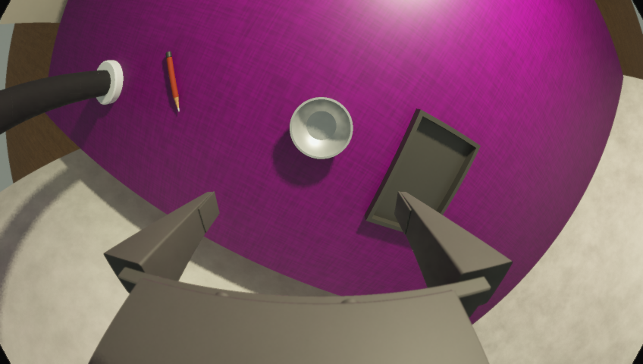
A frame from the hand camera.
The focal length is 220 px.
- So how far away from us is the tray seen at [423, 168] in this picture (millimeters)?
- It's roughly 345mm from the lens.
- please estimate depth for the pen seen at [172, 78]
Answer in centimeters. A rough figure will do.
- The camera is 28cm from the pen seen at [172, 78].
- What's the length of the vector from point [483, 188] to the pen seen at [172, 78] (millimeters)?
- 594mm
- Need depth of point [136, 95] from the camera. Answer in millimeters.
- Close to 293mm.
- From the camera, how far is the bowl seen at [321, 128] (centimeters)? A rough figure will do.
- 32cm from the camera.
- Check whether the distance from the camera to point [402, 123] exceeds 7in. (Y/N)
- Y
